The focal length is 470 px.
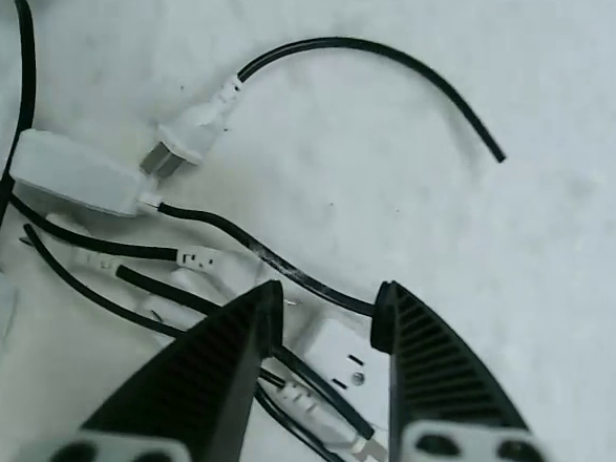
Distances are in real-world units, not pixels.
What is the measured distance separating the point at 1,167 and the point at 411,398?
0.209 m

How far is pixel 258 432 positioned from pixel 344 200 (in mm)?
111

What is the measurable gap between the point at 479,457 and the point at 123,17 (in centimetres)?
20.6

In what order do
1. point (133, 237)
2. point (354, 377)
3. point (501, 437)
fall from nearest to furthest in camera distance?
point (501, 437) < point (354, 377) < point (133, 237)

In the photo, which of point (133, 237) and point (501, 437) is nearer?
point (501, 437)

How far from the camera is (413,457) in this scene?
0.073m

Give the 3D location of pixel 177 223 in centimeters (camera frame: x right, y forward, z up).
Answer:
(-5.6, 20.5, 0.3)

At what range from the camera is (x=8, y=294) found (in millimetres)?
219

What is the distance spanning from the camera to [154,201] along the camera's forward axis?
189 millimetres

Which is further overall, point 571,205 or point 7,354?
point 7,354

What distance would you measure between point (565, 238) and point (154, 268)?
0.171 meters

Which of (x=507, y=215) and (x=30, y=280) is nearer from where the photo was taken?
(x=507, y=215)

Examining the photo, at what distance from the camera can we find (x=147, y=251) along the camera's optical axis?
195 millimetres

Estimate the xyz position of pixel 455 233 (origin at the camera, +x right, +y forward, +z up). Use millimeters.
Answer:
(60, 192, -1)

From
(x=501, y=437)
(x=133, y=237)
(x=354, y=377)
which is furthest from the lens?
(x=133, y=237)

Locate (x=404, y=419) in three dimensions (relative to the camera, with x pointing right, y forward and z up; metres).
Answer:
(0.017, 0.083, -0.033)

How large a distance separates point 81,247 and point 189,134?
0.065 metres

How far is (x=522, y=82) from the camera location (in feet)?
0.602

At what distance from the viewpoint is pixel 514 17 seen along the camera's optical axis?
18.2 cm

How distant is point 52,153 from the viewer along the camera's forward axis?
0.179 m

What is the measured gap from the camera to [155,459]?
7.3cm

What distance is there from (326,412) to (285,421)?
25 millimetres

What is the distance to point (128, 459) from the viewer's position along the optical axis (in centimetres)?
7.2
